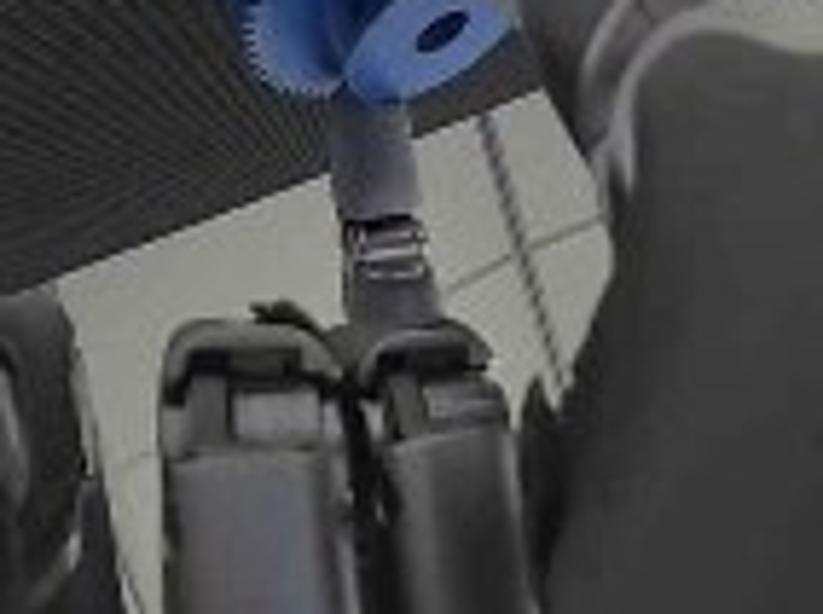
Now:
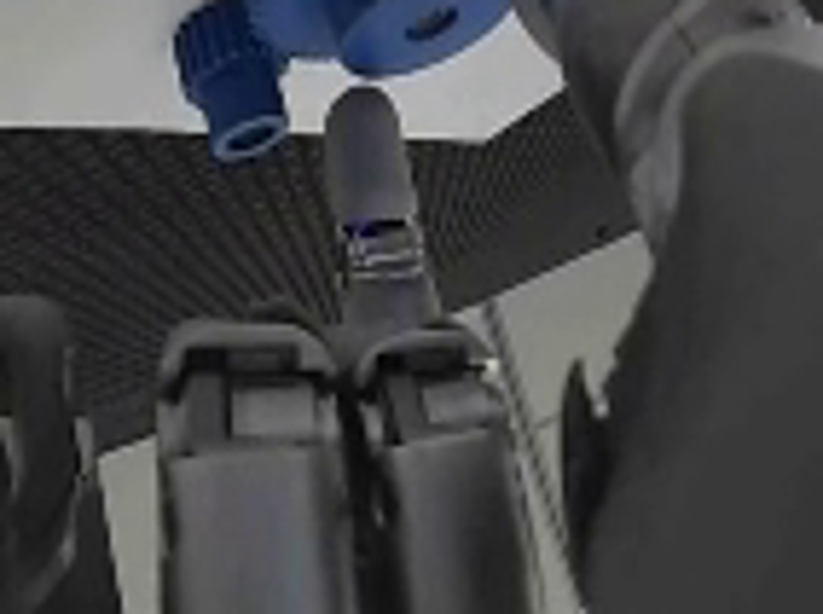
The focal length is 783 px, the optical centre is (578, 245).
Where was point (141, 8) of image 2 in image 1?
out of view
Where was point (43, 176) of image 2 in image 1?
out of view
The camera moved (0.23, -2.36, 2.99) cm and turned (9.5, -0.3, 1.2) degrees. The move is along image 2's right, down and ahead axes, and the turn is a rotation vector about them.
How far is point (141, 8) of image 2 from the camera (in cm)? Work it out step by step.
In image 1: out of view, so can't triangulate
Estimated depth: about 13.1 cm
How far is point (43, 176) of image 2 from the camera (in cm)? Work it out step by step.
In image 1: out of view, so can't triangulate
Estimated depth: about 17.4 cm
